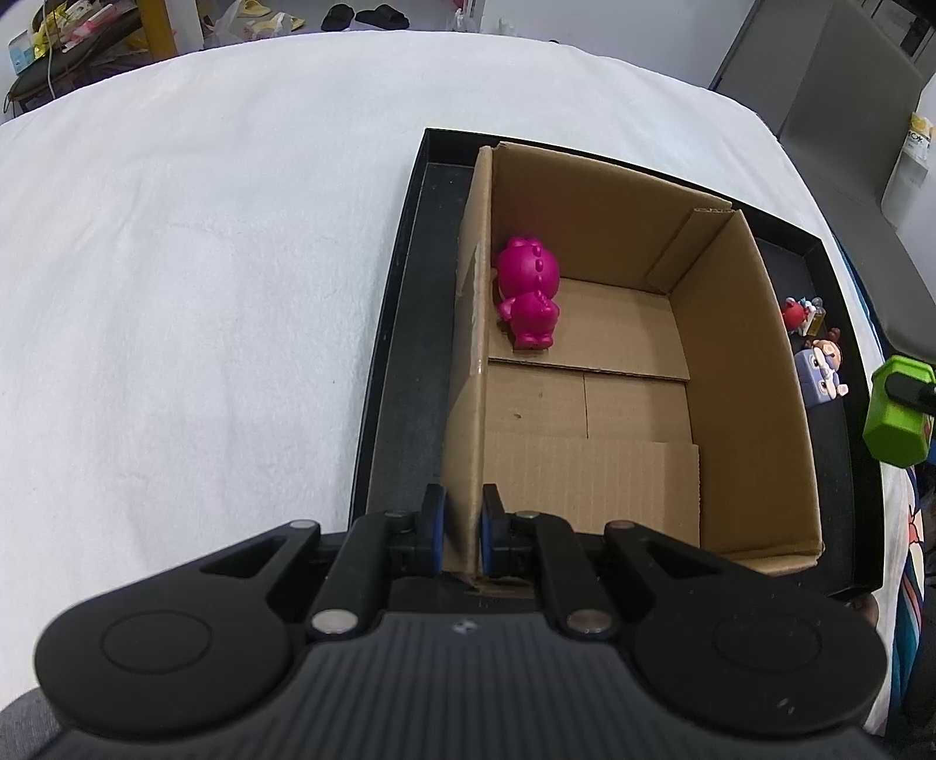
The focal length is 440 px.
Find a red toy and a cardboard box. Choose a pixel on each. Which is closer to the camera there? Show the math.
Red toy: pixel (527, 270), depth ~ 21.8 cm
Cardboard box: pixel (661, 413), depth ~ 24.1 cm
Depths: 21.8 < 24.1
Closer to the camera: red toy
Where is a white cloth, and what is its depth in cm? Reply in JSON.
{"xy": [199, 214], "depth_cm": 27.5}
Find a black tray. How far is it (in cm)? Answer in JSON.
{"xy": [408, 383], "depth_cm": 24.0}
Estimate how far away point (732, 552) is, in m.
0.182
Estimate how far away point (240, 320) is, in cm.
24.3
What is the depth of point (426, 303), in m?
0.260
